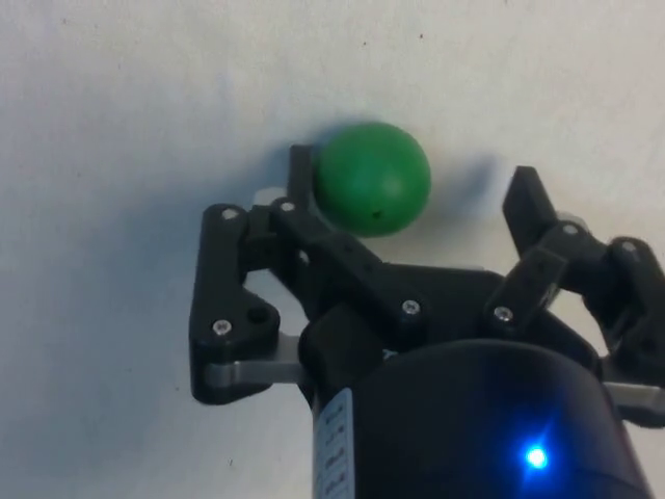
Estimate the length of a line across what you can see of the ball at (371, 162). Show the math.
True size ≈ 4.2 cm
Endpoints: (370, 121), (374, 236)
Apparent size = sqrt((374 - 370)^2 + (236 - 121)^2) = 115 px
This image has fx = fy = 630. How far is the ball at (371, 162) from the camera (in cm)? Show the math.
Depth = focal length * true size / apparent size = 630 * 4.2 / 115 = 23.0 cm
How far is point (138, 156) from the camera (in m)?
0.247
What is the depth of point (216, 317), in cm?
14.6
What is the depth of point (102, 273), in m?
0.280
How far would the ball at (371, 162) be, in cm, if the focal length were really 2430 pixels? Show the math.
Depth = focal length * true size / apparent size = 2430 * 4.2 / 115 = 88.7 cm
